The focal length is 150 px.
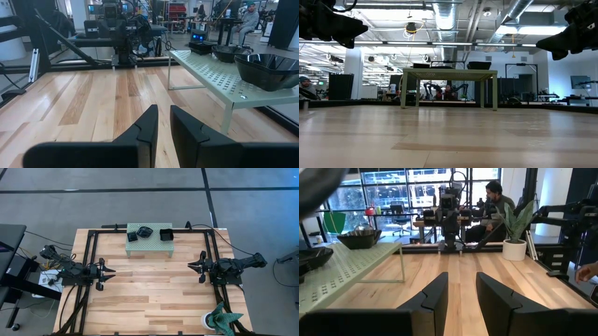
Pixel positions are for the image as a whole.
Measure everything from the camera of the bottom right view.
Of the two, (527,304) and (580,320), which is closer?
(580,320)

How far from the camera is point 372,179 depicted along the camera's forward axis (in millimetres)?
4041

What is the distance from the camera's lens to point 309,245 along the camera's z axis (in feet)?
11.354

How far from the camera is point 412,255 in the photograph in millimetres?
765

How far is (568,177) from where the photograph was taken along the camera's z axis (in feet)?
9.990

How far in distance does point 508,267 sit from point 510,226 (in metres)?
0.176

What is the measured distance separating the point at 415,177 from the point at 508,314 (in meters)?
4.560

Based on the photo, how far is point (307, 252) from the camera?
0.315m

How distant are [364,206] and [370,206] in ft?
0.624

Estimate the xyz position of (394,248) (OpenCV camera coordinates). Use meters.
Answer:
(-0.153, -0.014, 0.421)

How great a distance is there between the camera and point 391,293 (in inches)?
17.65

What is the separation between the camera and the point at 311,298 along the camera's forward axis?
0.648 ft

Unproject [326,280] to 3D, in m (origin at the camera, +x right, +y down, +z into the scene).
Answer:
(-0.202, 0.044, 0.246)

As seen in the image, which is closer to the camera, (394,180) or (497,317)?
(497,317)

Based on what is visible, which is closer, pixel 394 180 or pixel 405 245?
pixel 405 245

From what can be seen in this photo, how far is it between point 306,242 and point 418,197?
282.5 cm

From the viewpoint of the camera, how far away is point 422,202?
4.174 metres
